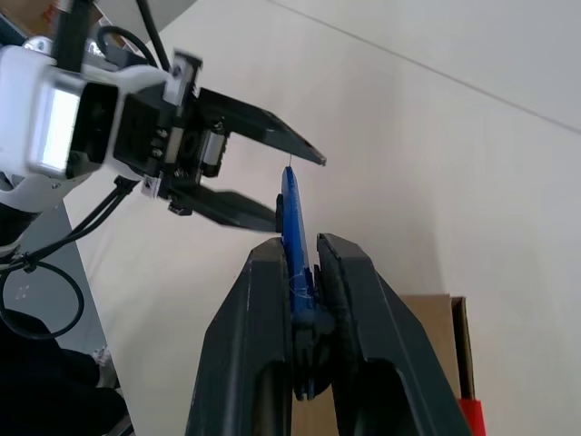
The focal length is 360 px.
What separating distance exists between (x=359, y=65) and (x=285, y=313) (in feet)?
1.179

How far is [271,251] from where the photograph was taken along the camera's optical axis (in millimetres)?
81

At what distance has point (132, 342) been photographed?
312mm

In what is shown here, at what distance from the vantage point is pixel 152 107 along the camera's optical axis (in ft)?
0.543

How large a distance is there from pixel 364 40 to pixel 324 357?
39.5 centimetres

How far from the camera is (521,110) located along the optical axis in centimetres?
27.6

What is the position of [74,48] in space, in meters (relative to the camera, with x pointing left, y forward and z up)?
(0.074, 0.126, 0.059)

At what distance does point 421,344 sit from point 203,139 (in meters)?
0.160

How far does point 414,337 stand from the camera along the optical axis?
0.061 m

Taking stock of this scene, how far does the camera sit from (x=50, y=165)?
0.407 ft

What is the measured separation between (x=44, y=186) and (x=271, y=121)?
0.165m

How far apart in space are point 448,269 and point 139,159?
0.201m

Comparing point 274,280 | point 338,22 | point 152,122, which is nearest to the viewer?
point 274,280

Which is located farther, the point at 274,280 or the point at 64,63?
the point at 64,63

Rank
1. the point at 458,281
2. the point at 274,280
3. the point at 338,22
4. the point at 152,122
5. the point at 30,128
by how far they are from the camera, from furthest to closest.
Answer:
1. the point at 338,22
2. the point at 458,281
3. the point at 152,122
4. the point at 30,128
5. the point at 274,280

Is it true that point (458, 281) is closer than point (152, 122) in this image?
No

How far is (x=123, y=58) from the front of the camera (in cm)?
20.4

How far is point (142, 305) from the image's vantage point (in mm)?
328

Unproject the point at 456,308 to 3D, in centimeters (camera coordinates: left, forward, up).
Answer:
(-8.3, 17.2, -4.4)

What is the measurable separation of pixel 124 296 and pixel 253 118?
240mm

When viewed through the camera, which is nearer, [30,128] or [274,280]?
[274,280]

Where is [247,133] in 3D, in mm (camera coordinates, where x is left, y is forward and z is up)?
(20, 193, 44)

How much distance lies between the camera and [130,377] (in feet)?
0.970
